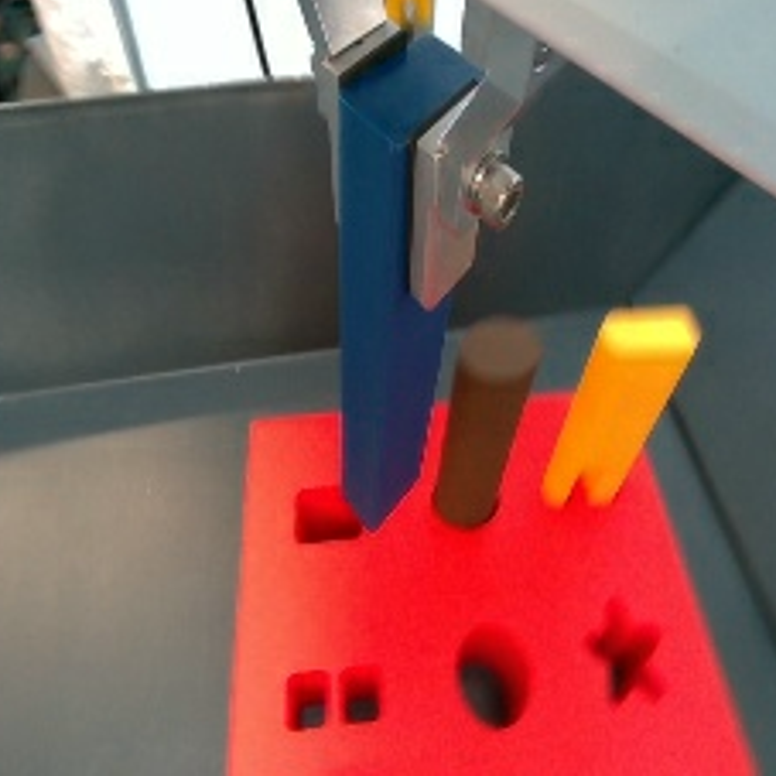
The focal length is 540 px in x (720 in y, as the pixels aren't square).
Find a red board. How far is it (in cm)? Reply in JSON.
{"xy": [589, 627], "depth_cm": 26.2}
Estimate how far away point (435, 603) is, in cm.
26.8
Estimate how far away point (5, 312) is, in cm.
35.7
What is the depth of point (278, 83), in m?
0.324
